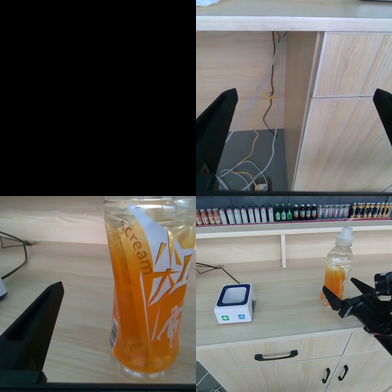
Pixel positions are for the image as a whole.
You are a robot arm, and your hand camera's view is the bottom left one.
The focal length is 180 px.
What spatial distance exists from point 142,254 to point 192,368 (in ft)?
0.468

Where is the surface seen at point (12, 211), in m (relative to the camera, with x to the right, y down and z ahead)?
(-0.286, -0.281, 0.643)

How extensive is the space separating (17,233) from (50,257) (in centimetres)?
28.2

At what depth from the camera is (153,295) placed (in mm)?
110

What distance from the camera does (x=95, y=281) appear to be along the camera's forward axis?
350mm

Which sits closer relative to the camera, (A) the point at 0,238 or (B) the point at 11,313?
(B) the point at 11,313

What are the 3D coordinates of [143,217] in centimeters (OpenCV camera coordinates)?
(2.3, -3.8, 8.7)

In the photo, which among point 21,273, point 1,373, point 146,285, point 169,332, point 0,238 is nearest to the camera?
point 1,373

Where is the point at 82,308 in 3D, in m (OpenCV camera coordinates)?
(-0.023, 0.022, 0.280)

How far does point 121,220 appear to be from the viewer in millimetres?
95

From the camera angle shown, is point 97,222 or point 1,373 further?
point 97,222

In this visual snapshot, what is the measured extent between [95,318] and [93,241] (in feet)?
1.208

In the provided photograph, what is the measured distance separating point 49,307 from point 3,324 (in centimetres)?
20.3

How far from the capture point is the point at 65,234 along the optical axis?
0.600 meters

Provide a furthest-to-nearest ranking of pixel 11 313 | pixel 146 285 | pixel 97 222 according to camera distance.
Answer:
1. pixel 97 222
2. pixel 11 313
3. pixel 146 285

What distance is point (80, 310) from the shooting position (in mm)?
276

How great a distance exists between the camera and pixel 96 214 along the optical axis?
0.517 metres

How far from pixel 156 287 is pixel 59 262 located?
0.383 meters

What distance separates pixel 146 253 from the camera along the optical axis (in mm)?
96

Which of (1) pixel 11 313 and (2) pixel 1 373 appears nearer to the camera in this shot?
(2) pixel 1 373

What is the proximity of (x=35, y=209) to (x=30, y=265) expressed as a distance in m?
0.251

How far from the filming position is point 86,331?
23.5 centimetres

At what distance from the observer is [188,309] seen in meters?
0.247
